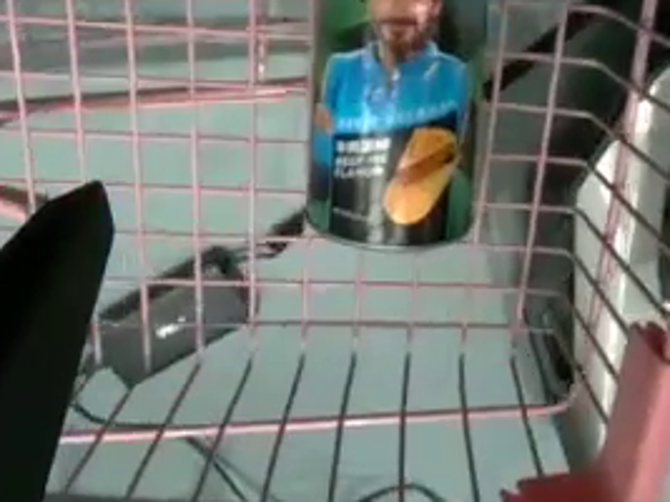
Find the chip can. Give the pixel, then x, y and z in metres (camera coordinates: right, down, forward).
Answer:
(400,58), at (0.022, -0.065, 0.273)

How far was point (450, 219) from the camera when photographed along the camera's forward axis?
303 mm

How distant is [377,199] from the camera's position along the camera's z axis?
0.972ft

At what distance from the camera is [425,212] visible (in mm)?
298

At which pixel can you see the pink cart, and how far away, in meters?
(666, 397), 0.263 meters

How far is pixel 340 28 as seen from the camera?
0.277 meters

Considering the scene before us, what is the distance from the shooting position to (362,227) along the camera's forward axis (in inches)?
11.90
